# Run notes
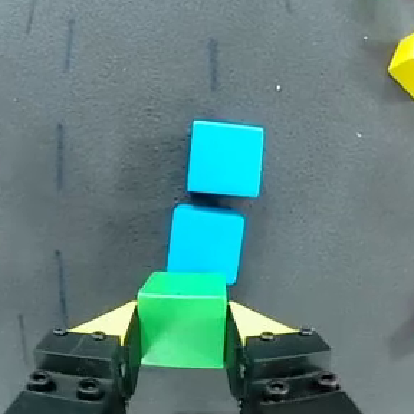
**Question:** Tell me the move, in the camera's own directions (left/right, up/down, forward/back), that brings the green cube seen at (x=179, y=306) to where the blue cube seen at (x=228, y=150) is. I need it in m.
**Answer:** 0.020m to the right, 0.056m up and 0.027m forward

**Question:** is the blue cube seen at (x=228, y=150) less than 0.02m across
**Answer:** no

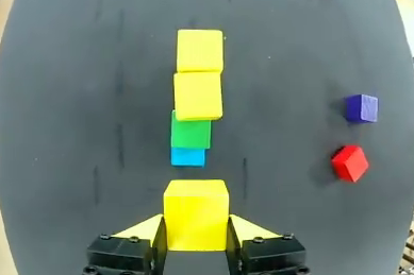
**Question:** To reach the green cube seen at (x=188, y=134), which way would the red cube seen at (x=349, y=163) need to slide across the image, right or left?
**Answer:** left

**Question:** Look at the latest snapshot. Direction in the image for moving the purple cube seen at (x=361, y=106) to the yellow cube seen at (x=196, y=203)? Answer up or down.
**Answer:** down

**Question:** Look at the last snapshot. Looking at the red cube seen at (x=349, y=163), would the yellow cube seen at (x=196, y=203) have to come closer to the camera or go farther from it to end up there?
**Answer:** farther

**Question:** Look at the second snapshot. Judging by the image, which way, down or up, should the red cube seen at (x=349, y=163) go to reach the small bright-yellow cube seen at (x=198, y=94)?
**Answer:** up

